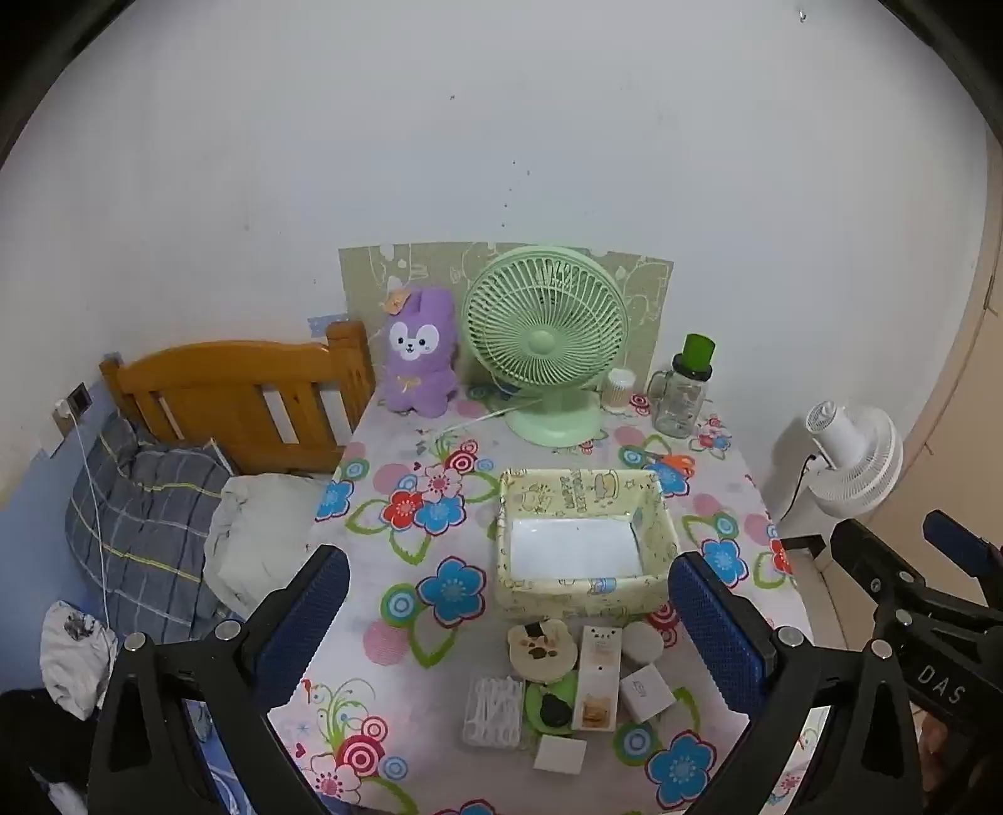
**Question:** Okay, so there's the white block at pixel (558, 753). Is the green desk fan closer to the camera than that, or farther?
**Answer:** Farther

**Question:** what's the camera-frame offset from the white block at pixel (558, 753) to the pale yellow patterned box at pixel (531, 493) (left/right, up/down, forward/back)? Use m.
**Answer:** Left: 0.019 m, then up: 0.234 m, then forward: 0.202 m

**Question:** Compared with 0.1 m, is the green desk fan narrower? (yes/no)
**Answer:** No

